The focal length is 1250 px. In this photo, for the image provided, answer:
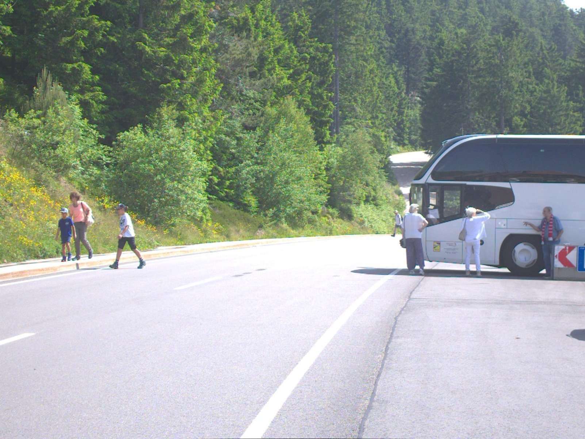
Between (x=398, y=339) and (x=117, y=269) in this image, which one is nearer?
(x=398, y=339)

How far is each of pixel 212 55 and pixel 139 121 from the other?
515 centimetres

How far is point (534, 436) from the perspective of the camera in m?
8.28

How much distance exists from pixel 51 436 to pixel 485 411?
321cm

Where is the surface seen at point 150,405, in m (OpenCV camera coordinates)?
(-1.07, 1.39, 9.47)

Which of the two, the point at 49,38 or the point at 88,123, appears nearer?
the point at 88,123

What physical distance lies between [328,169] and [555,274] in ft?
151

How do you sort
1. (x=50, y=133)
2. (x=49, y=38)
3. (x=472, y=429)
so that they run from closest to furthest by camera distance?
(x=472, y=429)
(x=50, y=133)
(x=49, y=38)

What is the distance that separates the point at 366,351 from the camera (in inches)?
518

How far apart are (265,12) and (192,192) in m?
32.1

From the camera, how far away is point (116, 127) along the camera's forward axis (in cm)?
5490

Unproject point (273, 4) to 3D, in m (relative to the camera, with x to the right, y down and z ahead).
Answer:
(-1.19, -13.57, 79.56)

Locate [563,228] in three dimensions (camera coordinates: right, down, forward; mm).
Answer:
(6372, 220, 29388)

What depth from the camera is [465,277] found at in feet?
93.2

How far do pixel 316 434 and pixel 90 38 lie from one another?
154ft

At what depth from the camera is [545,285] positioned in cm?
2588

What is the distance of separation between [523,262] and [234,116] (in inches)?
1228

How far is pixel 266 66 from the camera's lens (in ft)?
230

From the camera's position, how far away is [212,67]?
60.3 metres

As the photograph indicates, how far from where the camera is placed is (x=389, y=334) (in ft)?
48.7

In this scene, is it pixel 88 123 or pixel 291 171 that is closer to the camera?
pixel 88 123

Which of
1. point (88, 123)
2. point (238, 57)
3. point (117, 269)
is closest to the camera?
point (117, 269)

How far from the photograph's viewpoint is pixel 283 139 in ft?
226
